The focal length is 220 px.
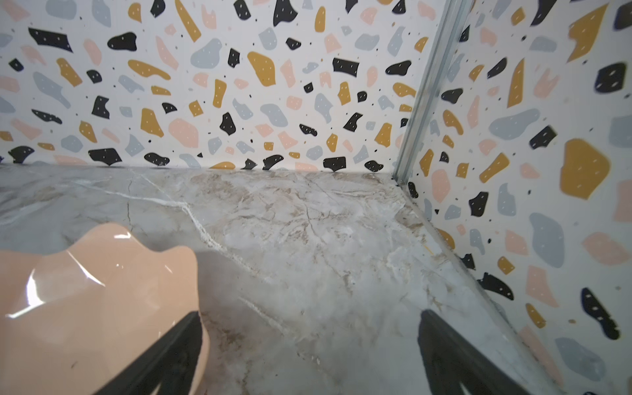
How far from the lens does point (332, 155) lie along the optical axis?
1.741 ft

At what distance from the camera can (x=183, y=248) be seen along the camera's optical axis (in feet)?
0.712

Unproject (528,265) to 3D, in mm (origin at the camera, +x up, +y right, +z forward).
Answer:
(-90, 289, 293)

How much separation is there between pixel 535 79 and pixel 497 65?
0.214 feet

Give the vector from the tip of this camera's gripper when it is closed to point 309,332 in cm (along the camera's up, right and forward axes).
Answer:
(-8.6, 0.0, 13.8)

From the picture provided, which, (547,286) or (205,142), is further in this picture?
(205,142)

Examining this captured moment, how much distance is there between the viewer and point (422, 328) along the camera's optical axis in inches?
3.61

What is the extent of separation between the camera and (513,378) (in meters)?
0.215

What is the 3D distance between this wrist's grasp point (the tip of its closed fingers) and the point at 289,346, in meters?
0.157

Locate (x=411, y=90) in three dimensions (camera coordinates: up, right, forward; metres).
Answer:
(0.205, 0.217, 0.474)

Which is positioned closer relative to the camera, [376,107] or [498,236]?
[498,236]

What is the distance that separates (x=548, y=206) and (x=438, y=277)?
15.5 centimetres

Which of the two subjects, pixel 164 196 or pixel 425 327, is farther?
pixel 164 196

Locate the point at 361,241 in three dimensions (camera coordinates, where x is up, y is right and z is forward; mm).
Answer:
(-70, 79, 344)

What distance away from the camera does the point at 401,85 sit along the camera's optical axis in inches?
18.39

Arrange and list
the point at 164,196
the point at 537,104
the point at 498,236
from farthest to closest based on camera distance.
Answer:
1. the point at 164,196
2. the point at 498,236
3. the point at 537,104

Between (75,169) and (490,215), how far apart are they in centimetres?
74.0

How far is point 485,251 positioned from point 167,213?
50.8 cm

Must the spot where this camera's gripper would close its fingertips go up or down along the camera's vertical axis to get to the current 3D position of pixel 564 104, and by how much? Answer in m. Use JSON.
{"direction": "up", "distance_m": 0.149}

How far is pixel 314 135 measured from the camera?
501 mm

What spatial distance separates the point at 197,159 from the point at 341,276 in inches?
15.73

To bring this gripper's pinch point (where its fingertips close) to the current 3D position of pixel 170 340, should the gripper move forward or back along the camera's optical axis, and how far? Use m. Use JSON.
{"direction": "back", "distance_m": 0.020}

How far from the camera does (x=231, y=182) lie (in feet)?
1.442

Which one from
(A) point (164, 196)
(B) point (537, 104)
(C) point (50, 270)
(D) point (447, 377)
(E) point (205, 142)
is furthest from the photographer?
(E) point (205, 142)

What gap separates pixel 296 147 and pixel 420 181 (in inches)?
11.63

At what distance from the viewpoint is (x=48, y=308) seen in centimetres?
20.3

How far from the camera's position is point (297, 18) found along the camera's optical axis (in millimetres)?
391
